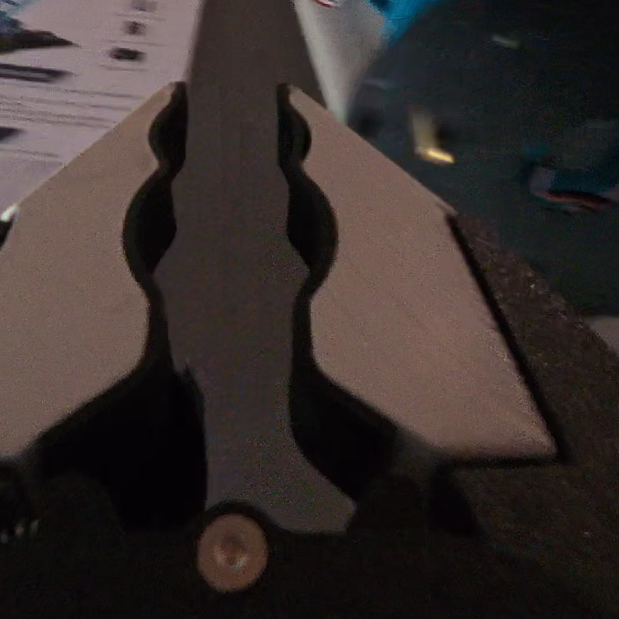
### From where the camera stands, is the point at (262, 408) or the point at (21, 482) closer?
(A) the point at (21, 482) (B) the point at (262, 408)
(A)

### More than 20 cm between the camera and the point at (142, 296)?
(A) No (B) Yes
(A)

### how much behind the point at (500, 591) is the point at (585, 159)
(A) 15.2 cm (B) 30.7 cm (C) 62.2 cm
(A)

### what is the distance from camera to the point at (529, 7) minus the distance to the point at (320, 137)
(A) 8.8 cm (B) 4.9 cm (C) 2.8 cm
(B)

